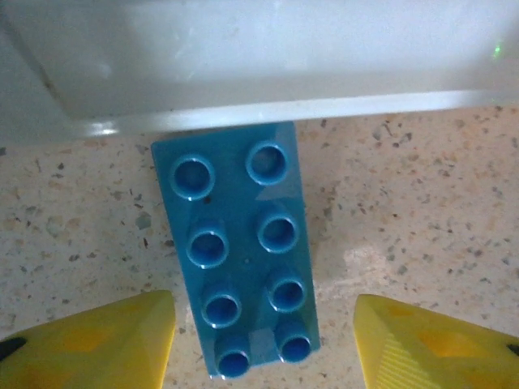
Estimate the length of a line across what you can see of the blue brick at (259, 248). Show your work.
Physical span ≈ 3.1 cm
Opposite edges: (179, 261), (308, 241)
Span in pixels = sqrt((308 - 179)^2 + (261 - 241)^2) = 131 px
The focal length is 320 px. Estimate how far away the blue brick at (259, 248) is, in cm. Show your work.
Distance from the camera = focal length * physical span / span in pixels = 320 * 3.1 / 131 = 7.6 cm
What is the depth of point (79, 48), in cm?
7.5
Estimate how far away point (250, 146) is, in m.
0.07
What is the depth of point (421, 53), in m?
0.09
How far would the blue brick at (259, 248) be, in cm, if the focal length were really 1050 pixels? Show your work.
Distance from the camera = focal length * physical span / span in pixels = 1050 * 3.1 / 131 = 24.8 cm
